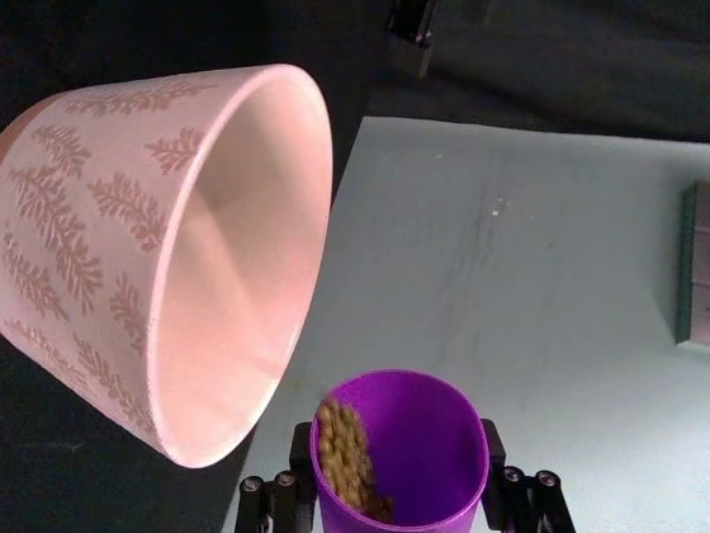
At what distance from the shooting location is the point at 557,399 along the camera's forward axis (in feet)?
2.339

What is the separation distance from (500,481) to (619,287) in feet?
2.367

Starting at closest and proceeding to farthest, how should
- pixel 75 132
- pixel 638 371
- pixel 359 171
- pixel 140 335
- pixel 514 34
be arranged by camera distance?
pixel 140 335
pixel 75 132
pixel 638 371
pixel 514 34
pixel 359 171

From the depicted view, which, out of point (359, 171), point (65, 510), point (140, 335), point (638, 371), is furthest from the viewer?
point (359, 171)

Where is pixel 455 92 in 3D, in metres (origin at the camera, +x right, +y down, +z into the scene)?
(0.162, -0.279, 0.791)

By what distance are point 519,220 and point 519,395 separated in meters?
0.281

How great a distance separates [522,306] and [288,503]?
2.268 ft

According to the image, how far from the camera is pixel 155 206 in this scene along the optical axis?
11.3 cm

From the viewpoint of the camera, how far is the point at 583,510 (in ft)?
2.167

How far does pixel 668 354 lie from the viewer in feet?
2.360

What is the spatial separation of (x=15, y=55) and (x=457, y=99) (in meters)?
0.722

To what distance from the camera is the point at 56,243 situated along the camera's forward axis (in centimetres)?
12.5

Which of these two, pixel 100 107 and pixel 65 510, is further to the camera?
pixel 65 510

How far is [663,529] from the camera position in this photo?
64.3cm

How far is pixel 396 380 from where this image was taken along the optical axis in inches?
6.30

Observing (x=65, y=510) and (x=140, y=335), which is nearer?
(x=140, y=335)

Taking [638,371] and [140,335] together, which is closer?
[140,335]

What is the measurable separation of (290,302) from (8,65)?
136 millimetres

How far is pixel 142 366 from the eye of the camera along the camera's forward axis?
0.379ft

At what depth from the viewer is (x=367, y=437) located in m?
0.165

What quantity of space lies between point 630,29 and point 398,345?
1.888ft

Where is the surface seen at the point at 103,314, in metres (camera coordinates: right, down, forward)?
(-0.060, 0.011, 0.119)

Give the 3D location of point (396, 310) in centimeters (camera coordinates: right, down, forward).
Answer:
(6.5, 6.8, 78.4)
